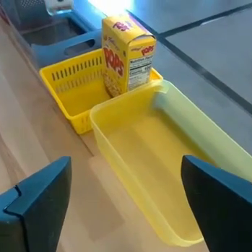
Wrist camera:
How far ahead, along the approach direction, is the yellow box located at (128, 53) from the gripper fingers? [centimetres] 20.1 centimetres.
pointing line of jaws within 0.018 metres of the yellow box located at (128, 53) no
